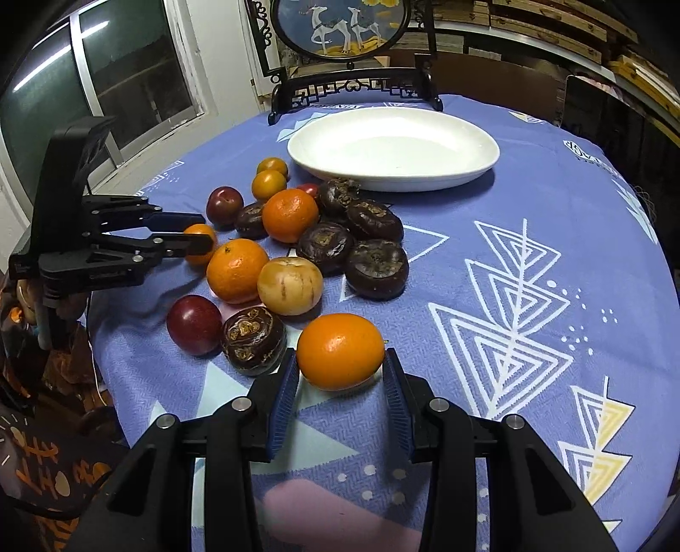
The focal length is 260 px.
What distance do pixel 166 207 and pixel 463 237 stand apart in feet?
1.26

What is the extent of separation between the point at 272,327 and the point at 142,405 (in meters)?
0.12

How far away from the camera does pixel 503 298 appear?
152 mm

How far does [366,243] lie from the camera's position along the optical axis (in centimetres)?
16.9

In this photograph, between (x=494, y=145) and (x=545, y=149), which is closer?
(x=494, y=145)

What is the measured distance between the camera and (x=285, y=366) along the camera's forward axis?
101 mm

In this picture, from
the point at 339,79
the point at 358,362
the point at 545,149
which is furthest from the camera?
the point at 339,79

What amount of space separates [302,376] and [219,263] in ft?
0.29

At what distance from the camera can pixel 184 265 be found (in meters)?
0.22

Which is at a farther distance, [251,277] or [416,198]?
[416,198]

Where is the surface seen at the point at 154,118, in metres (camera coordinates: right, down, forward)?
(-0.981, -0.894, 0.882)

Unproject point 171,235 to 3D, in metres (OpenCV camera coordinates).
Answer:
(-0.128, -0.040, 0.163)

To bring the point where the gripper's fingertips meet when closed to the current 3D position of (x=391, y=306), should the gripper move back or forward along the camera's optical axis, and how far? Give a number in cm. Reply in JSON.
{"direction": "forward", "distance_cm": 3.3}

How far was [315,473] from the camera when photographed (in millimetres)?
103

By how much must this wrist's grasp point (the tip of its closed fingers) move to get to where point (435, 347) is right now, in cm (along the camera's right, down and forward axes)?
(5.2, -0.3, 1.1)

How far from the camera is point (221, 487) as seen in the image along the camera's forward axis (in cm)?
4.2

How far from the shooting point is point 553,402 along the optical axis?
0.337 ft

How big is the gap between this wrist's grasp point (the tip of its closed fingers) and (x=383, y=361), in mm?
23

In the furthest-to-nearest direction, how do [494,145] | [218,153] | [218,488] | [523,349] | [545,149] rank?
[218,153] > [545,149] > [494,145] > [523,349] > [218,488]

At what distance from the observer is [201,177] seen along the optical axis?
0.35 metres

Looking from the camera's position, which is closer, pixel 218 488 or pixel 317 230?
pixel 218 488

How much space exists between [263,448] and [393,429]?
75mm

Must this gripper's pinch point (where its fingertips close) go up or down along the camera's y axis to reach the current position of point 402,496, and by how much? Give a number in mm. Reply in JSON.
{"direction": "down", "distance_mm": 60}

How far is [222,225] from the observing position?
0.774 ft

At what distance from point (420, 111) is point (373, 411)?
0.41m

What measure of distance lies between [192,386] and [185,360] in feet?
0.07

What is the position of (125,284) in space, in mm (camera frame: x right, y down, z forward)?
(-137, -3, 124)
